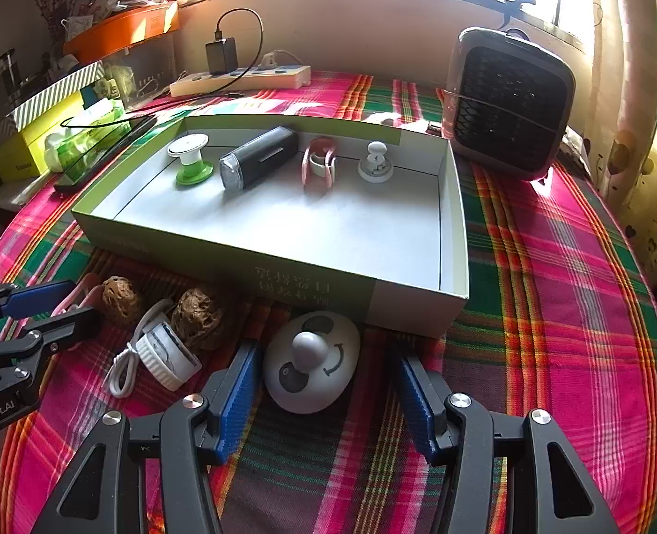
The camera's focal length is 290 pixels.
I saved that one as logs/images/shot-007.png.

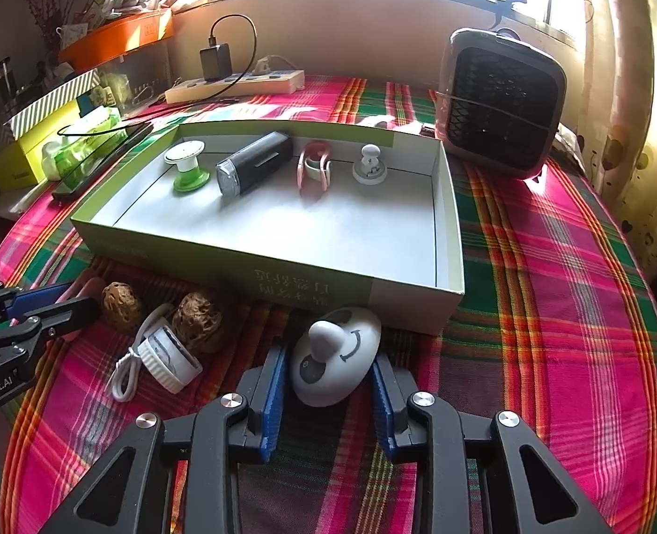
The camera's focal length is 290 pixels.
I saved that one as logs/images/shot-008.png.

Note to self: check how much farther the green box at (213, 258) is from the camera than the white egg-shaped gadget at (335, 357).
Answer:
Close to 2.4 centimeters.
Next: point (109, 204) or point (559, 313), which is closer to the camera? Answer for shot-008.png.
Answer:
Point (559, 313) is nearer.
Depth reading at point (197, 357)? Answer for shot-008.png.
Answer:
It's roughly 12.2 centimeters from the lens.
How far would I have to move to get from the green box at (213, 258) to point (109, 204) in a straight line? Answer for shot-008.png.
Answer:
The distance is about 13.5 centimeters.
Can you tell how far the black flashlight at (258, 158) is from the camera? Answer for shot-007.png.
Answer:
Depth: 18.7 centimeters.
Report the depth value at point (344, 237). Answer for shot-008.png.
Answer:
Looks like 17.0 centimeters.
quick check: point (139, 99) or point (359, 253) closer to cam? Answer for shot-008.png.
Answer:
The closer one is point (359, 253).
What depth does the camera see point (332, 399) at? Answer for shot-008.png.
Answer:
I'd say 9.4 centimeters.
